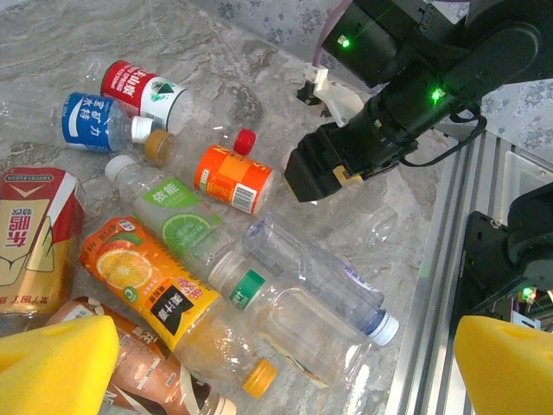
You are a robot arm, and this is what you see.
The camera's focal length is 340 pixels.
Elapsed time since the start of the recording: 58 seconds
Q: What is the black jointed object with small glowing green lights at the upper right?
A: It is a robotic arm.
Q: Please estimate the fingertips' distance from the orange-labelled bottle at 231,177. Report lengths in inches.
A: 11.3
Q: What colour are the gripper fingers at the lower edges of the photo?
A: Yellow
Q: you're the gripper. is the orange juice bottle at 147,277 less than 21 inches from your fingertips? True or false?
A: True.
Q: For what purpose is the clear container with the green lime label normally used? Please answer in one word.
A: Drinking
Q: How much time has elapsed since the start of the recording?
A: 58 seconds
